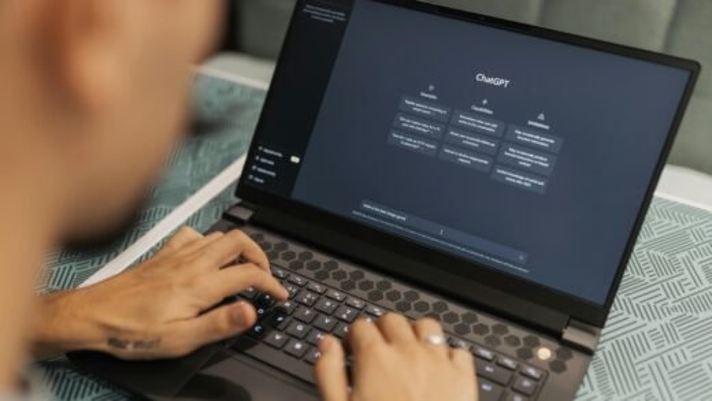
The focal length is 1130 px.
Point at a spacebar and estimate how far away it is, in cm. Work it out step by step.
Location: (275, 359)
Edges: (236, 341), (315, 382)
Span in the image = √((315 − 236)² + (382 − 341)²) = 89 px
Real span ≈ 7.6 cm
Distance = focal length × real span ÷ span in the image = 1130 × 7.6 ÷ 89 = 96.5 cm
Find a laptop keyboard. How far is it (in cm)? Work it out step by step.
Location: (336, 316)
Edges: (240, 297), (544, 379)
Span in the image = √((544 − 240)² + (379 − 297)²) = 315 px
Real span ≈ 27.5 cm
Distance = focal length × real span ÷ span in the image = 1130 × 27.5 ÷ 315 = 98.7 cm
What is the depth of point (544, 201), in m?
1.002
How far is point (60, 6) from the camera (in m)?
0.629
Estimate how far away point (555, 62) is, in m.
1.006
